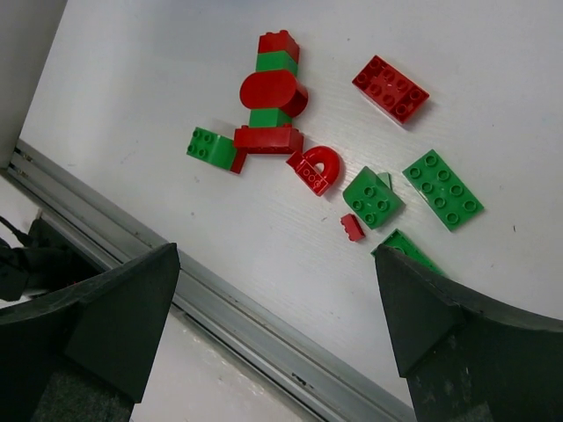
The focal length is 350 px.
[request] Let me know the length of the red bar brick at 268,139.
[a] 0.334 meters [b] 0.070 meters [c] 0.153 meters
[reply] [b] 0.070 meters
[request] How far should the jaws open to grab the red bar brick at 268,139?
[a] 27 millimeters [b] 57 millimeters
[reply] [a] 27 millimeters
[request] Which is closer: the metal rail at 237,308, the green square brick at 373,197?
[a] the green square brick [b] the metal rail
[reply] [a] the green square brick
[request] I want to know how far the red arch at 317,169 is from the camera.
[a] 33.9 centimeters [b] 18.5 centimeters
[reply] [a] 33.9 centimeters
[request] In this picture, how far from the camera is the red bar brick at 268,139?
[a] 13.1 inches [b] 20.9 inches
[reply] [a] 13.1 inches
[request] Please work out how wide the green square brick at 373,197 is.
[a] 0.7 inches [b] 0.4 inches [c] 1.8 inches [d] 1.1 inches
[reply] [c] 1.8 inches
